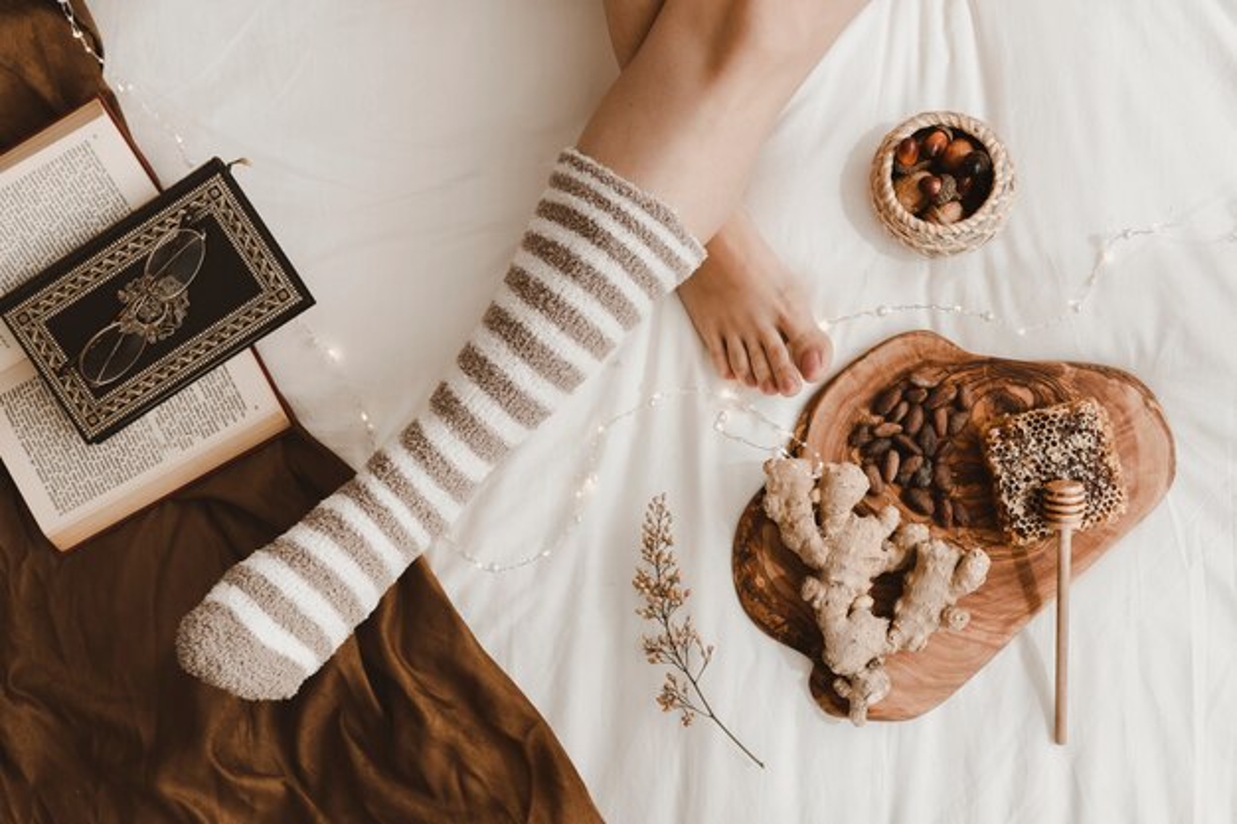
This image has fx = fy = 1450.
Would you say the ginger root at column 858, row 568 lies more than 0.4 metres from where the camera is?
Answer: yes
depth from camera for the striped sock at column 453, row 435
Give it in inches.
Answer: 34.6 inches
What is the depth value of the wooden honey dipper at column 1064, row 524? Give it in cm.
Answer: 89.6 centimetres
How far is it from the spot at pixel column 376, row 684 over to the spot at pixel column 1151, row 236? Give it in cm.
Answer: 59.3 centimetres
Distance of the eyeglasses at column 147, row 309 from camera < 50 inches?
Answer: yes
